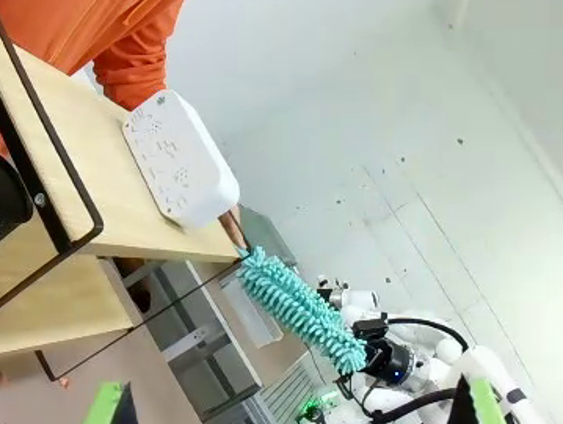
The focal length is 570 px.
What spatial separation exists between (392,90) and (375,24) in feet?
1.50

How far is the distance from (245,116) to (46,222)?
10.986 feet

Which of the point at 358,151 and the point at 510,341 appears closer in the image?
the point at 510,341

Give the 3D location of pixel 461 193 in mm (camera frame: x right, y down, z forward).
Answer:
(1114, -116, 3398)

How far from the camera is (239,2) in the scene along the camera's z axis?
2.56m

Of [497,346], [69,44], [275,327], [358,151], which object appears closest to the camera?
[69,44]

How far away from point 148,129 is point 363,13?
2846 millimetres

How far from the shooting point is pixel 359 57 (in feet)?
11.88

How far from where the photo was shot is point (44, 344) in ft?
1.75

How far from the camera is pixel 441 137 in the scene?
11.354 feet

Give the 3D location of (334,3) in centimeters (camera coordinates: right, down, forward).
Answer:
(30.3, -111.8, 293.3)

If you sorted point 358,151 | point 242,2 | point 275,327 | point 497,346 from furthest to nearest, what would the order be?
point 358,151 > point 497,346 > point 242,2 > point 275,327

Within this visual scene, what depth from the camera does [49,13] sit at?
2.122 ft

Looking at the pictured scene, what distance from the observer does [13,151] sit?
348 mm

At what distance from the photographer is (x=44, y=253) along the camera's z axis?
635 millimetres

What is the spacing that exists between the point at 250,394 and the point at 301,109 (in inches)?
84.63

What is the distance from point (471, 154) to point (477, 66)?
578 mm

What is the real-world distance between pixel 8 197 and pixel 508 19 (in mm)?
2860

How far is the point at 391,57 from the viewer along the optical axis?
3571mm

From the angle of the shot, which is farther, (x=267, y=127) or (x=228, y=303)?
(x=267, y=127)

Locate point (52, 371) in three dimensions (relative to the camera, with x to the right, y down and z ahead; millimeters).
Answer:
(-338, 237, 775)

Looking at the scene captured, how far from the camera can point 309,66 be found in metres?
3.44

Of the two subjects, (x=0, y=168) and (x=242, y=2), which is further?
(x=242, y=2)
